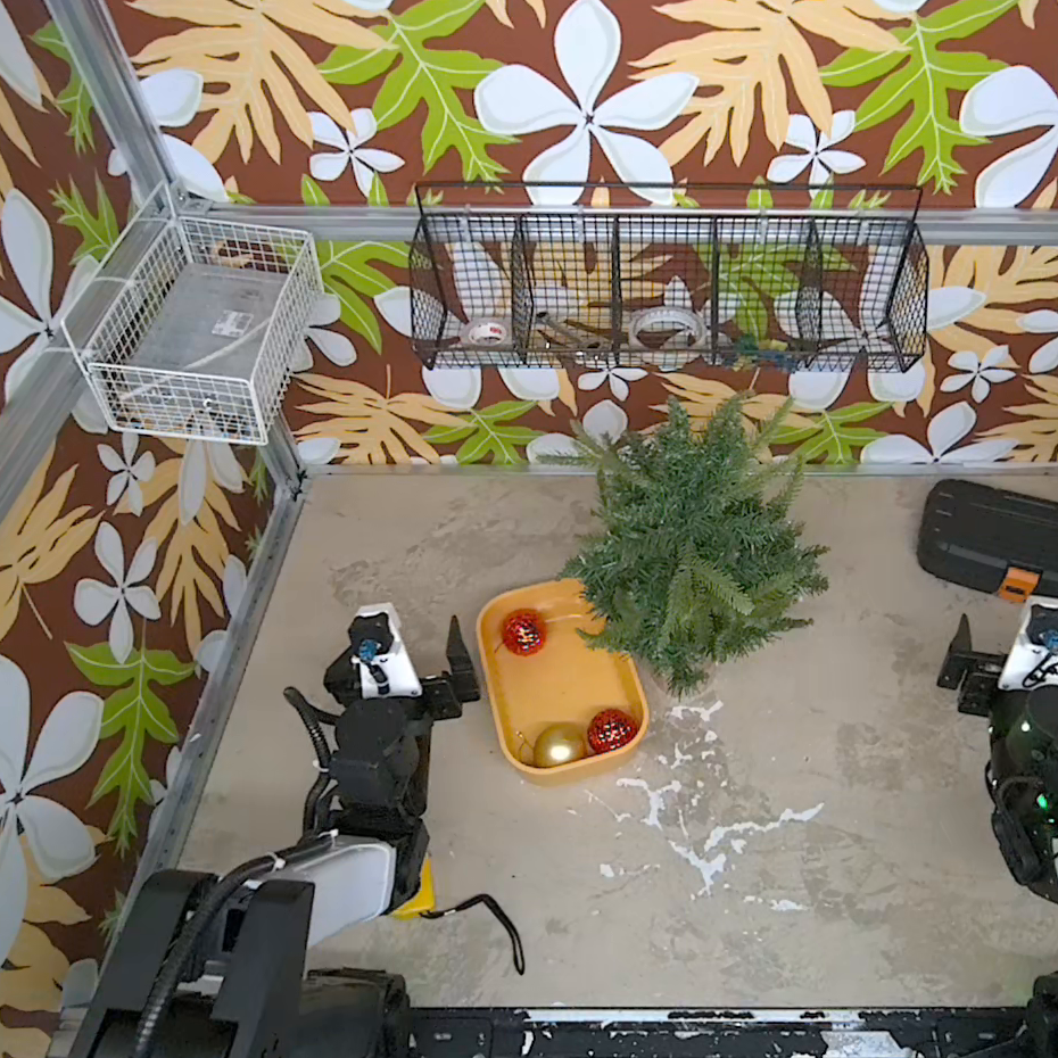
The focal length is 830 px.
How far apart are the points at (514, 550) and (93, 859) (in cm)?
57.6
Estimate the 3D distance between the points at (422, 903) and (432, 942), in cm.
3.8
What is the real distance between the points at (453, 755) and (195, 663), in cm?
35.7
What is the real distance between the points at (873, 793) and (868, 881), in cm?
9.8
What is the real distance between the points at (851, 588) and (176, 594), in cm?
83.6
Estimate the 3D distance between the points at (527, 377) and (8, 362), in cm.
58.5
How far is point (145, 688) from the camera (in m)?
0.915
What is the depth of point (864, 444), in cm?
124.8
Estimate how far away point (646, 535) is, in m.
0.775
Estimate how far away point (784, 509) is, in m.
0.880
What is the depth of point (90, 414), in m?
0.803
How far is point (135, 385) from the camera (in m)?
0.774
